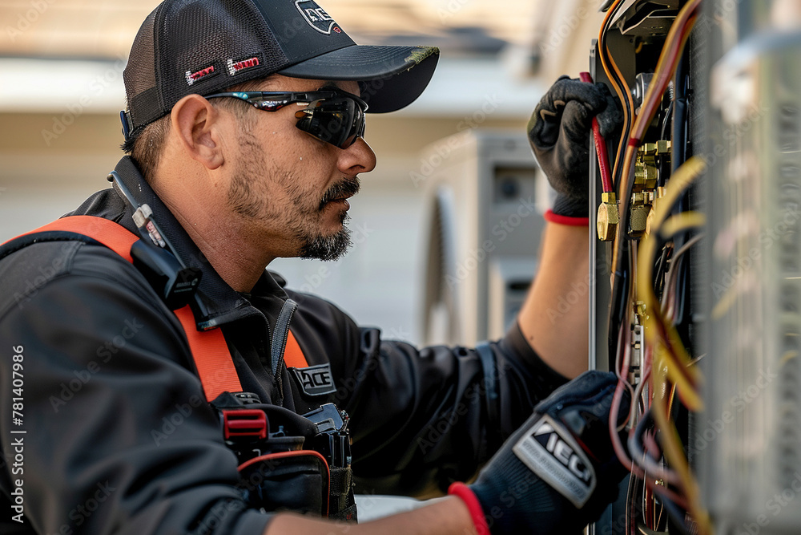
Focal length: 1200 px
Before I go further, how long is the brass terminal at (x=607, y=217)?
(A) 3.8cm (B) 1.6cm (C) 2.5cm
A

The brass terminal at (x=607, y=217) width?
1.7cm.

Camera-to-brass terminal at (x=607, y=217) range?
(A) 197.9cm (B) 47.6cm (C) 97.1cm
C

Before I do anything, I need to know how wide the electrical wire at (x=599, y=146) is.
0.8cm.

